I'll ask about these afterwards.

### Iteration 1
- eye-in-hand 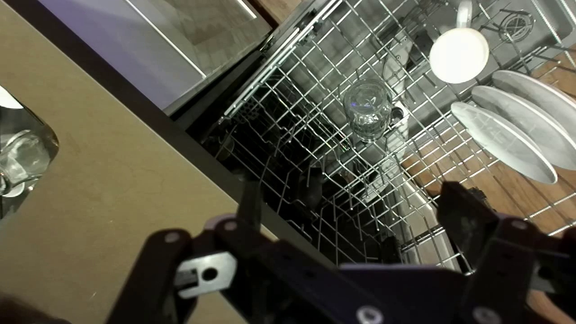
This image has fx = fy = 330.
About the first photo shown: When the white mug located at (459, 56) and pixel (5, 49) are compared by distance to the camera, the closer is pixel (5, 49).
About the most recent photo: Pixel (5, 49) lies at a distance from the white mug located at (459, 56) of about 0.566m.

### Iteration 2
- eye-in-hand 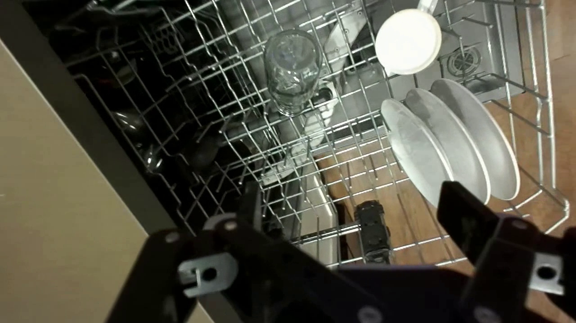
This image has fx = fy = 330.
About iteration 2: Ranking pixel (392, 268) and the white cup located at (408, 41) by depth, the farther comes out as the white cup located at (408, 41).
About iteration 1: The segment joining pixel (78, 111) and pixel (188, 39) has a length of 0.276m.
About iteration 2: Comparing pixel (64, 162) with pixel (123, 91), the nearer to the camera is pixel (64, 162).
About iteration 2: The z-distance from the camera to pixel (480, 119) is 0.407m.
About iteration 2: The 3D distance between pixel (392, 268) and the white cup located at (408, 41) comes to 0.392m.
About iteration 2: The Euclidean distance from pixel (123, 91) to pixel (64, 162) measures 0.244m.
